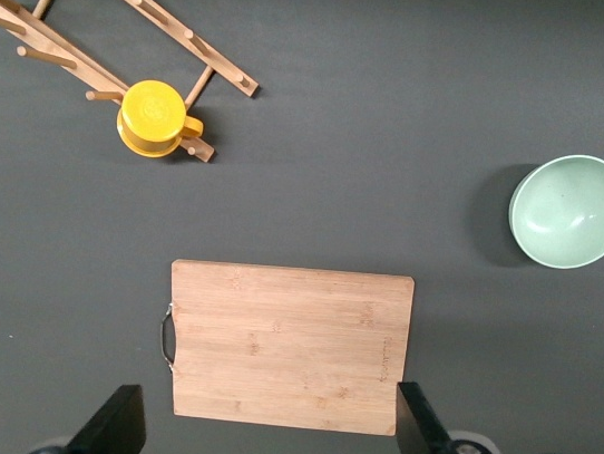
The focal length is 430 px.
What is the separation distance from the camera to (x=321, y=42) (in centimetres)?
55.0

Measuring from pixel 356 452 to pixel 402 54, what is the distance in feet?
1.847

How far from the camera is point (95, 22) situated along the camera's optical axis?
56.1cm

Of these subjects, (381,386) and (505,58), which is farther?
(381,386)

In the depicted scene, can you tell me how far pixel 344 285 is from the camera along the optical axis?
58.4 centimetres

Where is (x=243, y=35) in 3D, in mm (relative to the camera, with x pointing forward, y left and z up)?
(554, 74, 241)

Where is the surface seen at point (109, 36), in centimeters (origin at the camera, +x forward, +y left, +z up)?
(56.3, 24.8, 24.5)

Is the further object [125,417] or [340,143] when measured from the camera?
[340,143]

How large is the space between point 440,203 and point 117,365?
52.3 cm

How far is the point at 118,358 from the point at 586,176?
2.239ft

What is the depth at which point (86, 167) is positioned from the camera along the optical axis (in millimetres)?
593

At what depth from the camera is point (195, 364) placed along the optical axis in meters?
0.619

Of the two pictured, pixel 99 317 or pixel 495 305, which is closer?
pixel 495 305

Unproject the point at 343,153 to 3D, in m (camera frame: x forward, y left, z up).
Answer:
(0.570, -0.054, 0.095)

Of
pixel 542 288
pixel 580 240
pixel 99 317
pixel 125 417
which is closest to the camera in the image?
pixel 125 417

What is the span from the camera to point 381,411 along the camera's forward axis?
2.000ft

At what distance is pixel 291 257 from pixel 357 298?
0.106 m

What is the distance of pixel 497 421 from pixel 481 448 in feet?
1.999

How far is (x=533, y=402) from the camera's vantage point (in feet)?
1.985

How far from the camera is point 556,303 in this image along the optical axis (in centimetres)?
58.2

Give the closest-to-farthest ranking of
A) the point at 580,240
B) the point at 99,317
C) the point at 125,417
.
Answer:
the point at 125,417
the point at 580,240
the point at 99,317

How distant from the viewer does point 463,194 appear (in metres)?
0.568

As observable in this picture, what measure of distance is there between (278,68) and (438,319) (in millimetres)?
398
